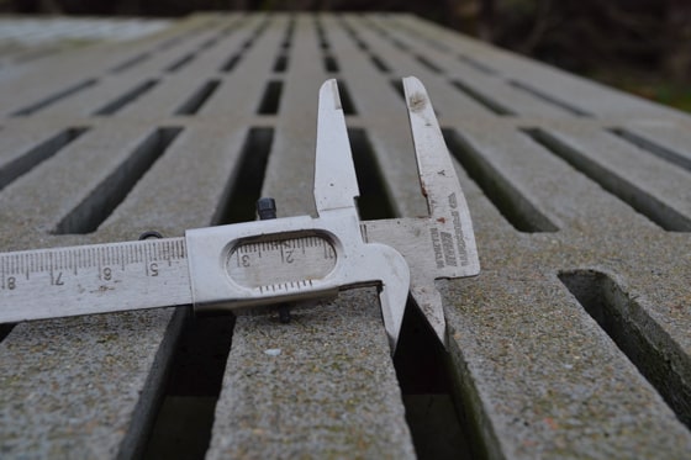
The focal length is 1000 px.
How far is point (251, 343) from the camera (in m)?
0.20
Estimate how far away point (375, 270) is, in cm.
20.5
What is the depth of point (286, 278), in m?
0.20
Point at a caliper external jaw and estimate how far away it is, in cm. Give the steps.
Location: (444, 217)
Endpoints: (417, 79), (444, 345)
Size in pixels = √((444 − 417)² + (345 − 79)²) = 267 px
True size ≈ 5.8 cm
Distance = focal length × true size ÷ size in pixels = 1000 × 5.8 ÷ 267 = 21.7 cm
